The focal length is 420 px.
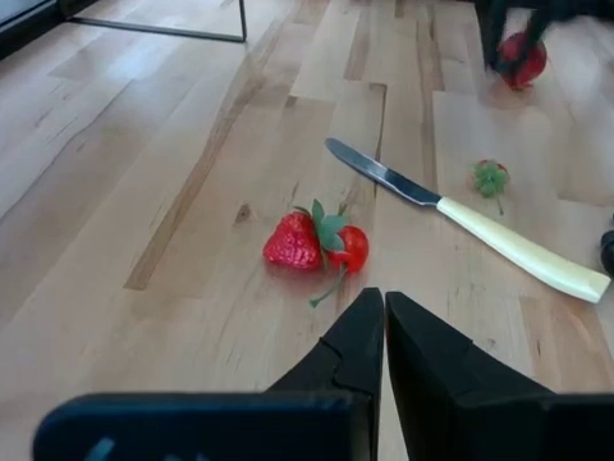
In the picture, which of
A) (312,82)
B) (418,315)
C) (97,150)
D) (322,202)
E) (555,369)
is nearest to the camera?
(418,315)

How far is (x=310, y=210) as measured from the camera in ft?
0.902

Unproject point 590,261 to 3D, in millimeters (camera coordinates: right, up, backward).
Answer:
(178, -20, -242)

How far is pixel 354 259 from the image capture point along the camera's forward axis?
0.229 metres

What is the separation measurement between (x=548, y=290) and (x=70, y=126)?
361 mm

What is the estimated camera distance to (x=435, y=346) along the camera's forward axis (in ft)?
0.232

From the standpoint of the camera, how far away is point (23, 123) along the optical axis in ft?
1.119

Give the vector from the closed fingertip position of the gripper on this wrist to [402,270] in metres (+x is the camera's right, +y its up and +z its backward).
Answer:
(0.036, -0.003, -0.131)

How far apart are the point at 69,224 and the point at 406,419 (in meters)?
0.249

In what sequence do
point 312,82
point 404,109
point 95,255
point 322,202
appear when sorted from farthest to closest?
point 312,82 > point 404,109 > point 322,202 > point 95,255

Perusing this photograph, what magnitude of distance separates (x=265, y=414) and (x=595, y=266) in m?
0.274

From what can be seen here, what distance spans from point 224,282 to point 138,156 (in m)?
0.137

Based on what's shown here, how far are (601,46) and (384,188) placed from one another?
0.413m

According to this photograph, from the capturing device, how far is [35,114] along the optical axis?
1.148 feet

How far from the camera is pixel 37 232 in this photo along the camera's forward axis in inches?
10.28

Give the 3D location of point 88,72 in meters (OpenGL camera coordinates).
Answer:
(-0.200, 0.146, -0.401)

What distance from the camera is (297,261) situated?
22.8 cm

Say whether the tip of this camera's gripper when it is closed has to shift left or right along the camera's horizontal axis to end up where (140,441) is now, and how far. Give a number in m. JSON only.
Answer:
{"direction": "left", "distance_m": 0.035}

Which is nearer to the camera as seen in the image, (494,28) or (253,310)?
(253,310)

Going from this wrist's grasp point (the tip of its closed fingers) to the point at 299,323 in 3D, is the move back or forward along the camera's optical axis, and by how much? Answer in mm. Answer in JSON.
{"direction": "forward", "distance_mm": 108}

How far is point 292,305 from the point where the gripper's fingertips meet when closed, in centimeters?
12.1

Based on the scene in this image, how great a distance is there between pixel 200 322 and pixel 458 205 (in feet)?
0.567

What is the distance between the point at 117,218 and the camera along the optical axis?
0.270 metres

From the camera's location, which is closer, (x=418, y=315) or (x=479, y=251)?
(x=418, y=315)

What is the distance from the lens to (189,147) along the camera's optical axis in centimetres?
32.1

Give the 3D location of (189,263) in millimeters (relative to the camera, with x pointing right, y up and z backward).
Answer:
(-66, -19, -244)

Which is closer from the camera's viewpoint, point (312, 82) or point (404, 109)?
point (404, 109)
